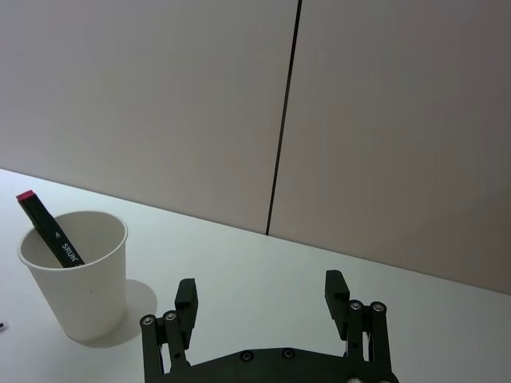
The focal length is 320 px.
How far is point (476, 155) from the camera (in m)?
0.355
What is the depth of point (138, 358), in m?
0.323
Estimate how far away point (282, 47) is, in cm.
36.8
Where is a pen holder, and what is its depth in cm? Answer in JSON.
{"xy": [85, 295], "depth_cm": 27.5}
